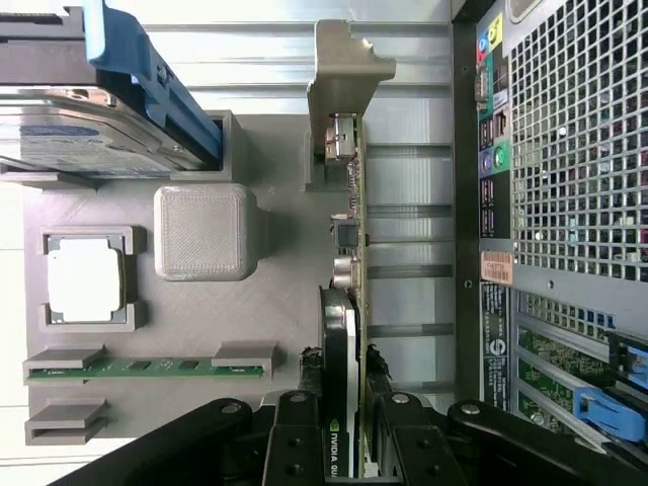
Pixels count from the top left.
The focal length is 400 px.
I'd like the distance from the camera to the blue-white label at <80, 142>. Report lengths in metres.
Roughly 0.154 metres.
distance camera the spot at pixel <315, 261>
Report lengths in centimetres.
26.0 centimetres or so.
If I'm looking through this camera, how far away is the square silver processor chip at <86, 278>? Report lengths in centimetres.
Approximately 23.8 centimetres.
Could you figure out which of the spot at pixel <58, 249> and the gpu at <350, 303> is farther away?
The spot at pixel <58, 249>.
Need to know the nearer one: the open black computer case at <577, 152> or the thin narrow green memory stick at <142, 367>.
That's the open black computer case.
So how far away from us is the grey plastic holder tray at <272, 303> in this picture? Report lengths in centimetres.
Maybe 26.0 centimetres.
